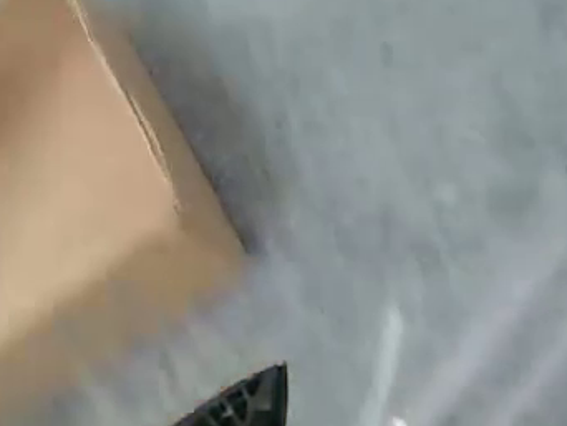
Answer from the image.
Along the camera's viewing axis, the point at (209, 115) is 13 inches out.
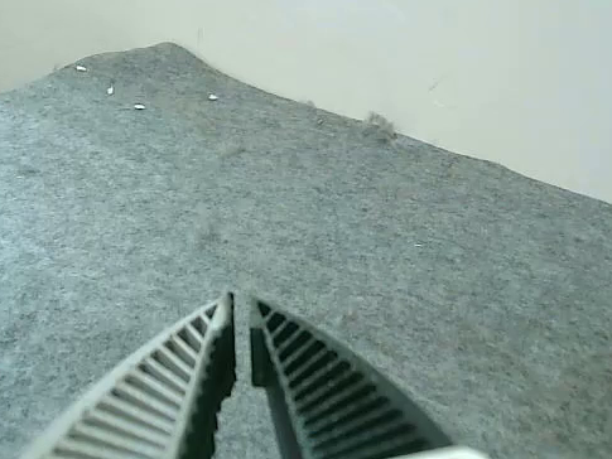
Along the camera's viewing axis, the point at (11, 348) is 12 inches out.
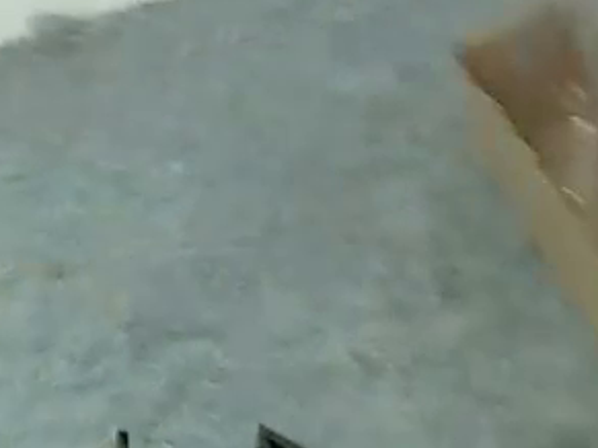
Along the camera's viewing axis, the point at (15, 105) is 16 inches out.
